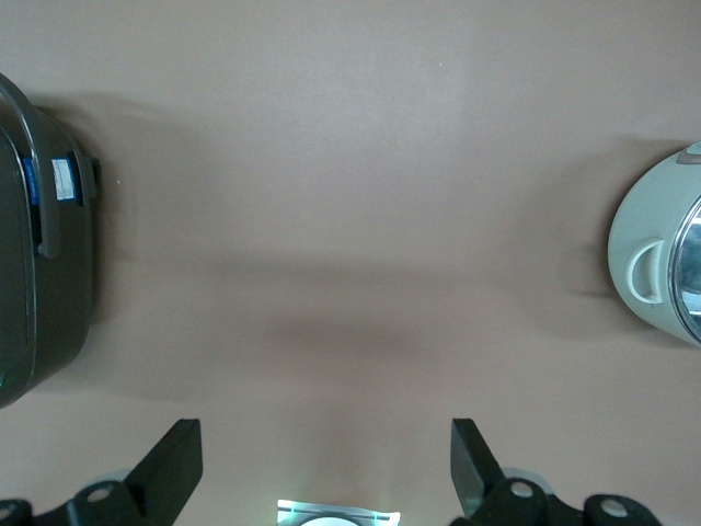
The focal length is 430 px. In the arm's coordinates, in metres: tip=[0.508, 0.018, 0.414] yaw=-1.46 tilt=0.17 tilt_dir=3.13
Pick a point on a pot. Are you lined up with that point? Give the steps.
Pot: at (657, 263)
Where the gripper would land: (352, 234)
Offset right in the picture ≈ 0.329 m
Offset up in the picture ≈ -0.015 m
Picture right, in the arm's axes = (cos(yaw), sin(yaw)) = (cos(-1.46), sin(-1.46)) = (0.111, -0.994)
Picture up, in the arm's axes = (-sin(yaw), cos(yaw)) = (0.994, 0.111)
Move = offset right · picture right + offset up · picture up = 0.329 · (0.111, -0.994) + (-0.015) · (0.994, 0.111) = (0.022, -0.329) m
Target = tip + move = (0.508, 0.018) + (0.022, -0.329) = (0.530, -0.311) m
Length of the move = √(0.022² + (-0.329)²) = 0.330 m
Lined up (within 0.02 m)? 0.330 ≥ 0.02, so no
